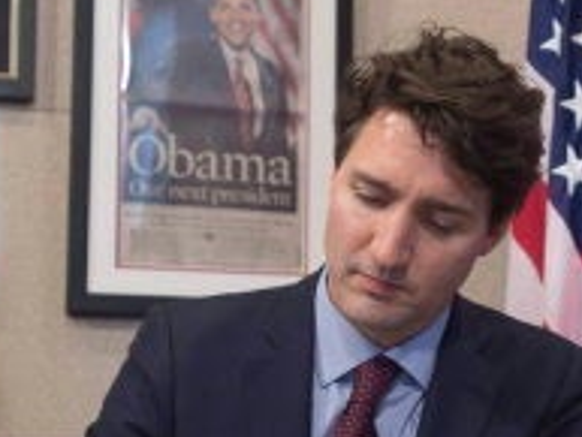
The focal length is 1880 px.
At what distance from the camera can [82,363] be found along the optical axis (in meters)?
3.31

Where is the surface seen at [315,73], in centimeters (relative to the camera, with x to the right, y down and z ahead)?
(4, -27, 346)

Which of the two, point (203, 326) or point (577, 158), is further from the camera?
point (577, 158)

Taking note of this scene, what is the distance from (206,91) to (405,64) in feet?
4.45

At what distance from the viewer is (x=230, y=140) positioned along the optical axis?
3404 mm

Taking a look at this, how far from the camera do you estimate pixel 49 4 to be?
11.1 feet

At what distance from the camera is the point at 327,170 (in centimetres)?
345

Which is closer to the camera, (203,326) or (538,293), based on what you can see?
(203,326)

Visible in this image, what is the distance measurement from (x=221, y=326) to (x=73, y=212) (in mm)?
1276

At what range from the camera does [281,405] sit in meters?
2.00

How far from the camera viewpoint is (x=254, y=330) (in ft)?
6.77

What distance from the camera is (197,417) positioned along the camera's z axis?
2.01 meters

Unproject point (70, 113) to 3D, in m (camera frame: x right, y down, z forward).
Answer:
(-0.39, -0.19, 3.34)

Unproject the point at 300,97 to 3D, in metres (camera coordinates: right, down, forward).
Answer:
(0.02, -0.22, 3.45)

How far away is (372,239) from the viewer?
201cm

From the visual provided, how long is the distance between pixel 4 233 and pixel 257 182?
0.46 m

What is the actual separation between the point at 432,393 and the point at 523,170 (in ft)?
0.91

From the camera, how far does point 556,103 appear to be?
324 cm

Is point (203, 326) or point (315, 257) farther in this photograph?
point (315, 257)

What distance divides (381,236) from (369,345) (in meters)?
0.13

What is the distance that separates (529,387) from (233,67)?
57.9 inches
